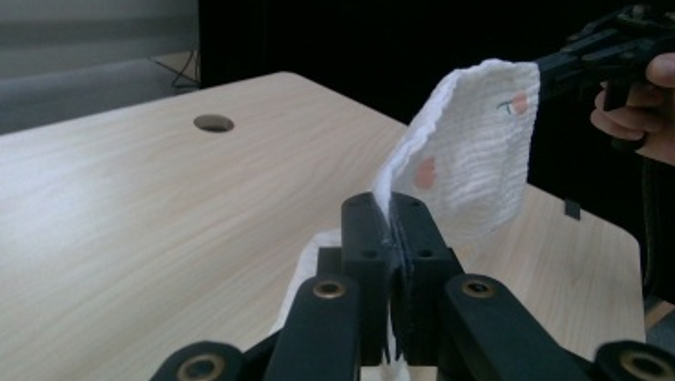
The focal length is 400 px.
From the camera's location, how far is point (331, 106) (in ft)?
2.05

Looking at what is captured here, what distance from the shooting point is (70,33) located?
1390mm

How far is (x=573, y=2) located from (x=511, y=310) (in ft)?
3.41

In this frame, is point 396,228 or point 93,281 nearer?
point 396,228

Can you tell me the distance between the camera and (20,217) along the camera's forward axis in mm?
313

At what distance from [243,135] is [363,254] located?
0.44 meters

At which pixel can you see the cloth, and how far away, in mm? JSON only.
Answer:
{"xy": [466, 154], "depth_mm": 163}

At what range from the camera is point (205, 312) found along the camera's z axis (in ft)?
0.92

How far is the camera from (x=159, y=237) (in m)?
0.33

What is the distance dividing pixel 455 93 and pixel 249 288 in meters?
0.22

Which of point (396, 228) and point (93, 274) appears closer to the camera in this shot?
point (396, 228)

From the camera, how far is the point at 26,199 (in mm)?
330

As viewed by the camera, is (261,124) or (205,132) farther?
(261,124)

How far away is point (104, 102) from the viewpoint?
1.74 metres

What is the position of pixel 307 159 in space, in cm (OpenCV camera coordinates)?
(-3.6, -3.7, 48.2)

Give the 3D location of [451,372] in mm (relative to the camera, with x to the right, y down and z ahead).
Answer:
(20, 33, 70)

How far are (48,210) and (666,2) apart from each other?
498mm

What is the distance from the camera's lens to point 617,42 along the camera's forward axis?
0.29 m
